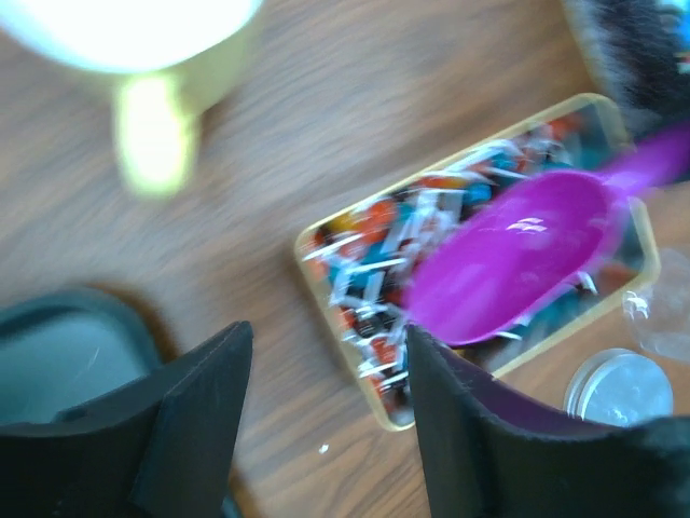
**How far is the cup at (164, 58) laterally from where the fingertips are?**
47 mm left

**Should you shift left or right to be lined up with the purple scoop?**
right

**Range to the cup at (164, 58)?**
around 124 mm

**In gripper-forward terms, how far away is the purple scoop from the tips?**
around 92 mm

